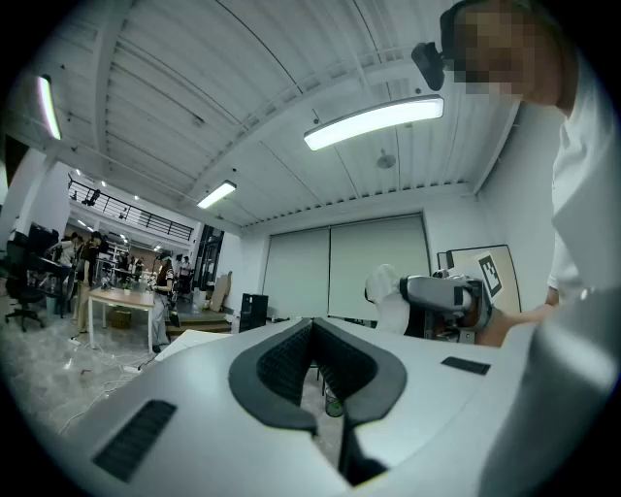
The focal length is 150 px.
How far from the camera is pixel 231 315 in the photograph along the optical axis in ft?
12.004

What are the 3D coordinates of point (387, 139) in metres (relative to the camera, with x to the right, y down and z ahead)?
(0.888, -1.261, 1.362)

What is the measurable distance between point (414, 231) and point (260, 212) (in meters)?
3.287

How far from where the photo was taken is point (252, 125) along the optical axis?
1.298 m

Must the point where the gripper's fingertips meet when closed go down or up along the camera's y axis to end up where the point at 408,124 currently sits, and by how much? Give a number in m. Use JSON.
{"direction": "up", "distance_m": 1.366}

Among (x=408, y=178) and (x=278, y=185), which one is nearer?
(x=408, y=178)

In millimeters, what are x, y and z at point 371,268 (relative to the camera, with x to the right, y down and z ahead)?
(1089, 378, 2542)

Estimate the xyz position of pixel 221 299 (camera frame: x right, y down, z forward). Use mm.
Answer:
(-2677, 1555, 3871)

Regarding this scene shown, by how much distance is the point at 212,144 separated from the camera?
1.476 m

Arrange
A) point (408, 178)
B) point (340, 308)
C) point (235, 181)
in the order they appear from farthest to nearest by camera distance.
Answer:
point (340, 308) > point (235, 181) > point (408, 178)

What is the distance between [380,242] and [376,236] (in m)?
0.138

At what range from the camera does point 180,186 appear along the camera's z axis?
2277 millimetres

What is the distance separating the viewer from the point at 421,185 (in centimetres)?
201.5

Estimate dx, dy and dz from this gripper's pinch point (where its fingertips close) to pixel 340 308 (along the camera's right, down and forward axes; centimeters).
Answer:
(53.8, 109.1, 251.5)

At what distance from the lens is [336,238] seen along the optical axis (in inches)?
118.85

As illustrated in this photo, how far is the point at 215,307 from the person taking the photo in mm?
3783

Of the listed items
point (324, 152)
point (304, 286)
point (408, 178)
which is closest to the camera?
point (324, 152)

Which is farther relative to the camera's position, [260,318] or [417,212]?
[260,318]

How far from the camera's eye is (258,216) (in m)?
3.612

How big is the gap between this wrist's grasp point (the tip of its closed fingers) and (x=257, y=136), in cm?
179.1

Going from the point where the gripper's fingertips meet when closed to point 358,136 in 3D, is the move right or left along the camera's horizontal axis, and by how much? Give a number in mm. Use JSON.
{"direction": "right", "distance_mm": 532}

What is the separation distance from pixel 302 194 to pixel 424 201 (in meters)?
2.186

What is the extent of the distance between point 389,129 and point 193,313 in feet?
17.684

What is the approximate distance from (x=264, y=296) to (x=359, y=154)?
3077 mm

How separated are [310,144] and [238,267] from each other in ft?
13.144

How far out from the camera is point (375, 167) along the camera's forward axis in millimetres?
1828

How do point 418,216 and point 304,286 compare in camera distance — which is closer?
point 418,216
